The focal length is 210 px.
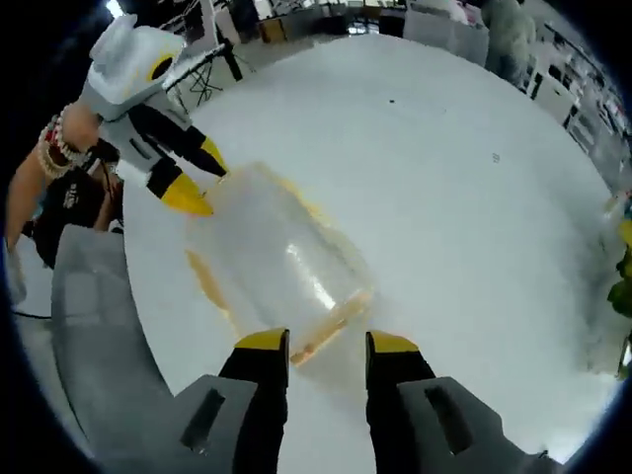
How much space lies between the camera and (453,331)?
0.17 m

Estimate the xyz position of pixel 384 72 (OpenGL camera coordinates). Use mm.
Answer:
(148, 410, -372)

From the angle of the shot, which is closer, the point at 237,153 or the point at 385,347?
the point at 385,347

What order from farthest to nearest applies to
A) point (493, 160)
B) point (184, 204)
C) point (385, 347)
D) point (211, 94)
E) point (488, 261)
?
point (211, 94) > point (493, 160) > point (488, 261) > point (184, 204) > point (385, 347)

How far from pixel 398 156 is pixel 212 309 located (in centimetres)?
30.9

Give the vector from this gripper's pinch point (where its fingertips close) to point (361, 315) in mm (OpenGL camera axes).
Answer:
(25, -17, -63)

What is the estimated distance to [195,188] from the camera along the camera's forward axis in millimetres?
145

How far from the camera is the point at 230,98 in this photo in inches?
16.70

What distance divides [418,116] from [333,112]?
0.15m

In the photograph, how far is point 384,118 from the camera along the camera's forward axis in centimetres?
29.3

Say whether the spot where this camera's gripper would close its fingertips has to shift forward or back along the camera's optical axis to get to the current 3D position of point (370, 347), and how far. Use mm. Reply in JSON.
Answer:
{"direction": "back", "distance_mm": 39}

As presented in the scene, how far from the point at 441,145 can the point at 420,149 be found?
42 mm

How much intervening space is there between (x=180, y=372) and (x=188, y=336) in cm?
5.8

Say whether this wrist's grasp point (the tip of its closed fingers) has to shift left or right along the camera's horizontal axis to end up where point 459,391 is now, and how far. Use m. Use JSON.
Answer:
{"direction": "right", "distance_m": 0.033}

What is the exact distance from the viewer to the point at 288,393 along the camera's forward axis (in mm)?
168

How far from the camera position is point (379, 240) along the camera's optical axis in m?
0.22

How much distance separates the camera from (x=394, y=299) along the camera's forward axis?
192 mm

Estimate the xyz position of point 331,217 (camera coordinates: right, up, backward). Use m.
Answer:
(0.008, 0.026, -0.235)

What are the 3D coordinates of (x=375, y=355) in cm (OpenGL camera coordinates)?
(2.3, -5.0, -8.0)

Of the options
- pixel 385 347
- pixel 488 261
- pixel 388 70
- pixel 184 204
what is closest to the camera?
pixel 385 347

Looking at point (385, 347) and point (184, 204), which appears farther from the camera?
point (184, 204)

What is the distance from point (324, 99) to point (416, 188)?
259 mm

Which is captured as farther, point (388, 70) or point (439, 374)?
point (388, 70)

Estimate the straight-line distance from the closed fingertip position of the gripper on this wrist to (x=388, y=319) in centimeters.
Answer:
8.0

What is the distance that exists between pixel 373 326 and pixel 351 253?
7.8 centimetres

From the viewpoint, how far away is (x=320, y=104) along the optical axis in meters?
0.33

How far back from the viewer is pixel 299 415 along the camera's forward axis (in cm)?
15.7
